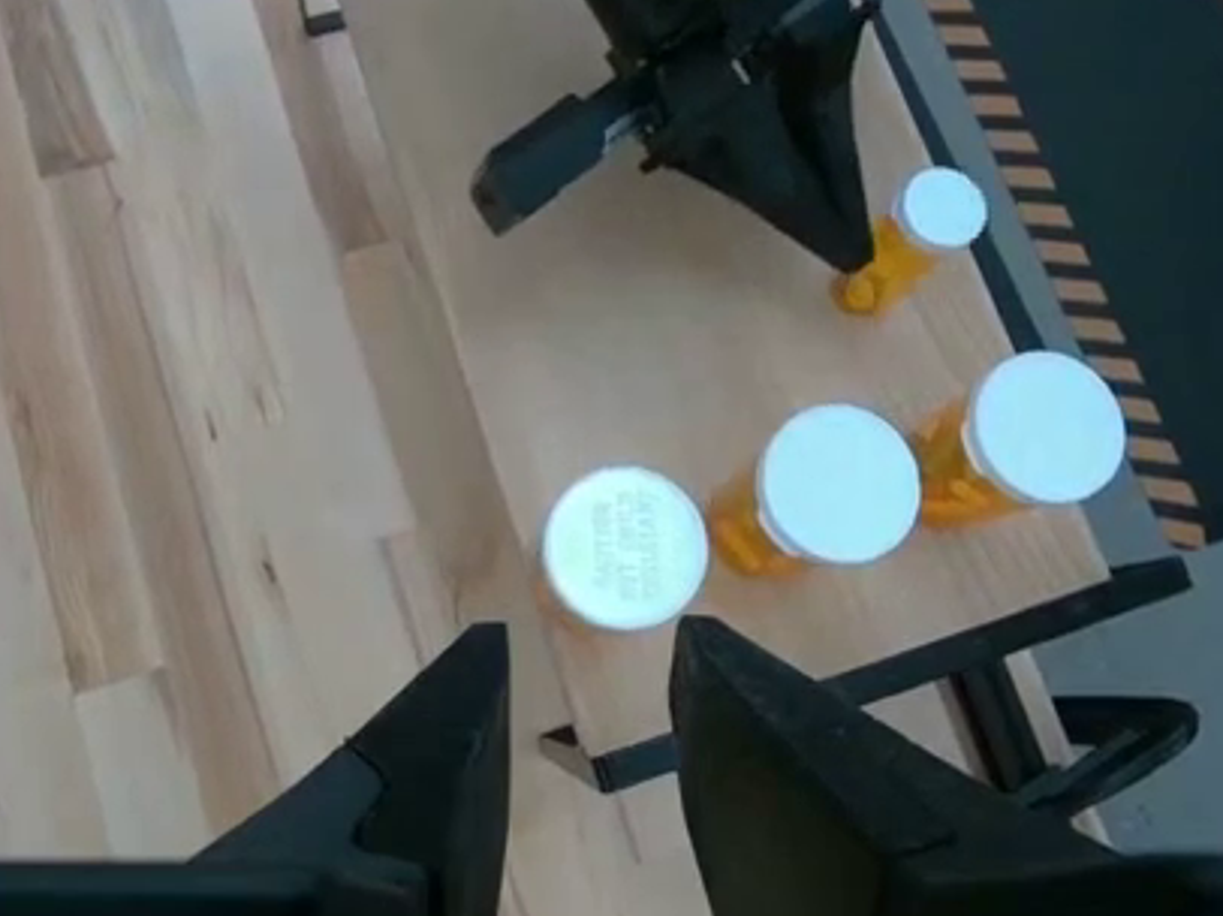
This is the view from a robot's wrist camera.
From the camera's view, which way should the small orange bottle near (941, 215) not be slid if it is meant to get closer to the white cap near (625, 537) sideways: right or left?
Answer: Right.
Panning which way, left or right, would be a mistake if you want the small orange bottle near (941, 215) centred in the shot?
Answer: Left.
